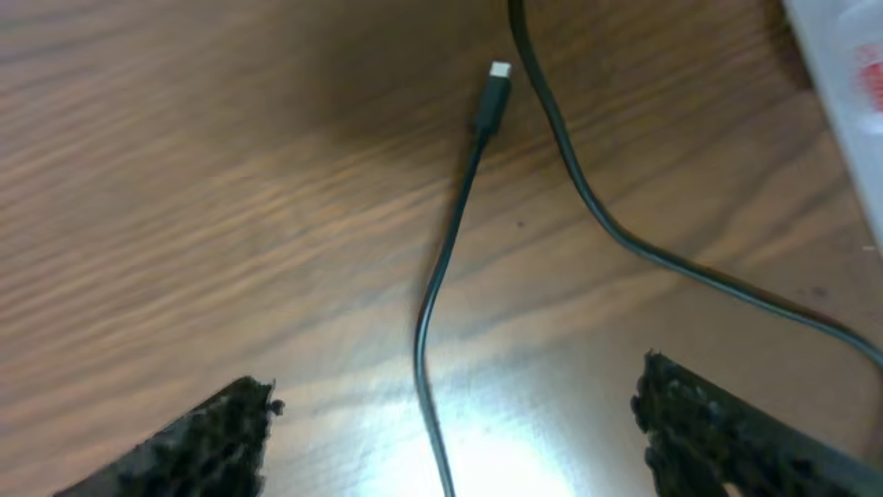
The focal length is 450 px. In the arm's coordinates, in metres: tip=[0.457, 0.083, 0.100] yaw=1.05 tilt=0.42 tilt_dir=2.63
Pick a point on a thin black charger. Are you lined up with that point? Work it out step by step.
Thin black charger: pixel (440, 282)
Going straight down, the gripper lands at: (438, 319)
Error right in the picture ≈ 0.001 m
Error up in the picture ≈ 0.017 m
Picture right, in the arm's axes = (cos(yaw), sin(yaw)) = (cos(1.05), sin(1.05)) = (0.498, 0.867)
Picture up, in the arm's axes = (-sin(yaw), cos(yaw)) = (-0.867, 0.498)
Move = error right × picture right + error up × picture up = 0.001 × (0.498, 0.867) + 0.017 × (-0.867, 0.498) = (-0.014, 0.009) m
New position = tip + move = (0.457, 0.083) + (-0.014, 0.009) = (0.443, 0.092) m
Distance to move = √((-0.014)² + 0.009²) = 0.017 m
Lined up (within 0.02 m)? 0.017 < 0.02, so yes
